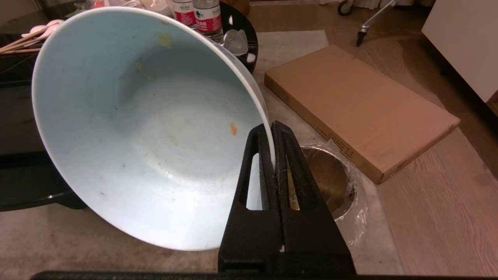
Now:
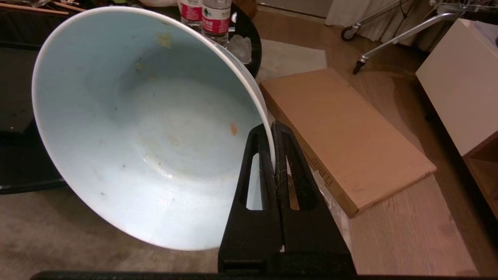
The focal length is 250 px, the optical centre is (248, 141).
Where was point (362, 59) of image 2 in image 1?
[363, 29]
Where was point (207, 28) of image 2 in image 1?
[202, 29]
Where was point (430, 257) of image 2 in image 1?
[468, 209]
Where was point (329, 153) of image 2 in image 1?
[344, 125]
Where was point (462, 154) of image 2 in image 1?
[485, 100]
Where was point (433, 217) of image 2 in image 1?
[466, 170]
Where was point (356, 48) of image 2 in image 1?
[356, 19]
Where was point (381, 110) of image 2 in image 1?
[392, 75]
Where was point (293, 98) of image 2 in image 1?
[299, 82]
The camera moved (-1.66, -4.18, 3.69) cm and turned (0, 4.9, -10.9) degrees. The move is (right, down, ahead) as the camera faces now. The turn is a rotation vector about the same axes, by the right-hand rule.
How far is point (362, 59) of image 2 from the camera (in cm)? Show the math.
Match in image 1: (363, 29)
Lens distortion: small
Without the rotation = (363, 29) rotated by (0, -4.9, 10.9) degrees = (356, 54)
Disparity in x = 356 − 362 = -6 px, too small to triangulate
Estimated depth ≈ 135.4 cm
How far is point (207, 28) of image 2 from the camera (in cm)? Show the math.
Match in image 1: (202, 29)
Lens distortion: small
Without the rotation = (202, 29) rotated by (0, -4.9, 10.9) degrees = (202, 18)
Disparity in y = 18 − 28 = -10 px
Pixels from centre = 18 − 141 = -123 px
Depth = (focal length × move down − pixels from centre × move ahead) / disparity = (250 × (-4.18) − (-123) × 3.69) / (-10) = (-1045 − (-453.87)) / (-10) = -591.13 / (-10) = 59.1 cm
